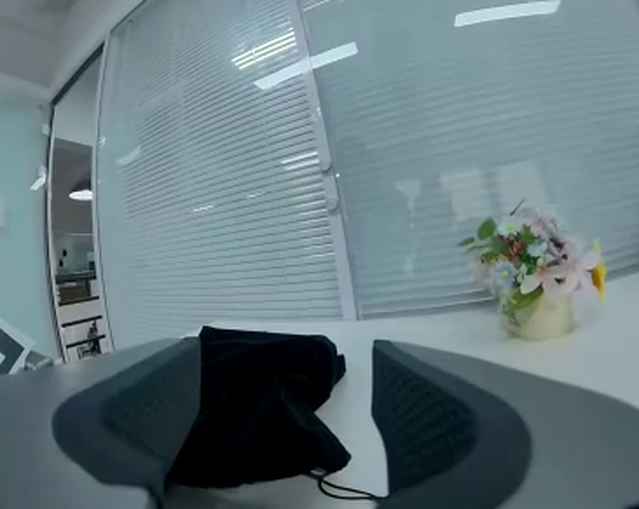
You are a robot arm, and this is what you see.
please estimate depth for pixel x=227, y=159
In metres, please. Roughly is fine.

Looks like 0.73 metres.

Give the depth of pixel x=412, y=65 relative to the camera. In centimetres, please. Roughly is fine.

It's 54 centimetres away.

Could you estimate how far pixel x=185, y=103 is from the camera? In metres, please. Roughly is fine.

I'd estimate 0.77 metres.

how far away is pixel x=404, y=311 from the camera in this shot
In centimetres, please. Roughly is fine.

Roughly 61 centimetres.

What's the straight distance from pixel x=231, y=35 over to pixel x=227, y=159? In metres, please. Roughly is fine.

I get 0.48 metres.

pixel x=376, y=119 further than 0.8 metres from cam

No

